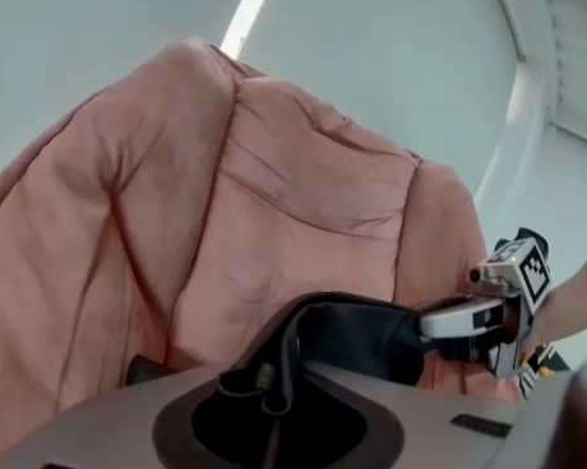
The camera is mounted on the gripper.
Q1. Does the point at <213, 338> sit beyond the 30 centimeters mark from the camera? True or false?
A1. false

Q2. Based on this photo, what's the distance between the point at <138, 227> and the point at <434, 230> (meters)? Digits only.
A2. 0.450

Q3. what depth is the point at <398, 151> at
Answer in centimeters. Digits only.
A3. 35.1

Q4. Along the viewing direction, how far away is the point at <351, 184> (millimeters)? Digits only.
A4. 311

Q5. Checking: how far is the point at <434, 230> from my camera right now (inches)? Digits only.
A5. 13.1

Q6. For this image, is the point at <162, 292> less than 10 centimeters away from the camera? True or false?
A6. false

